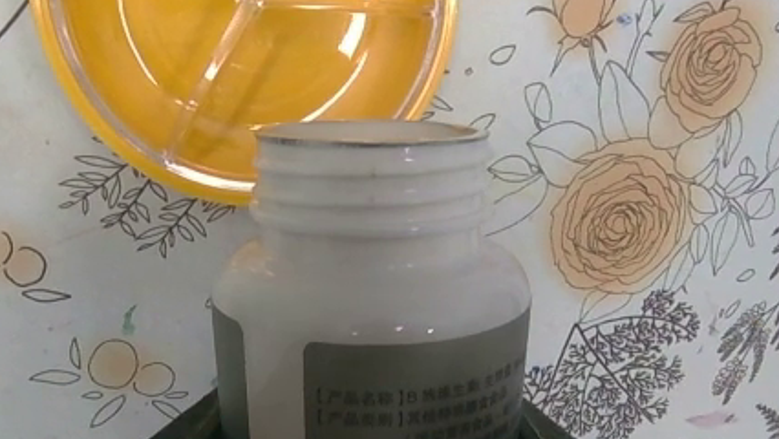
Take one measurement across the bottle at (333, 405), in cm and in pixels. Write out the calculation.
Actual span ≈ 4.6 cm
Edge pixels: (220, 405), (520, 405)
Span in pixels = 520 - 220 = 300 px
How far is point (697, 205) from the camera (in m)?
0.18
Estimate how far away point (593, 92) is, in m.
0.17
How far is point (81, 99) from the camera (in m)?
0.12
